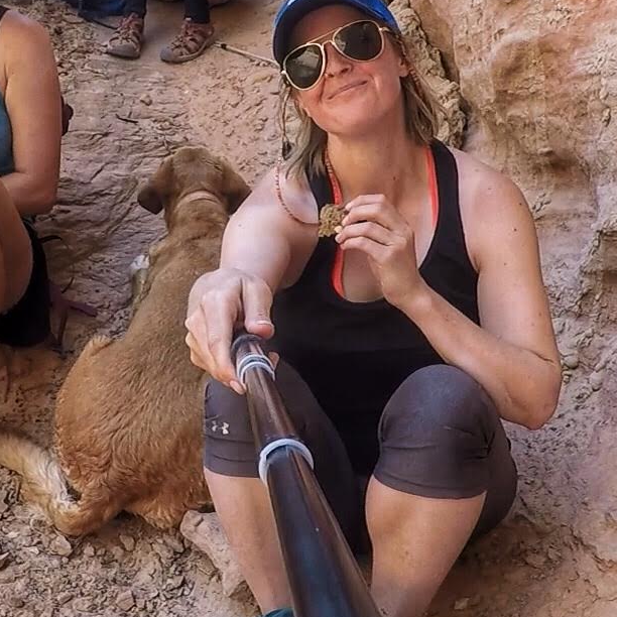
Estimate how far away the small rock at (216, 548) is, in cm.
252.6
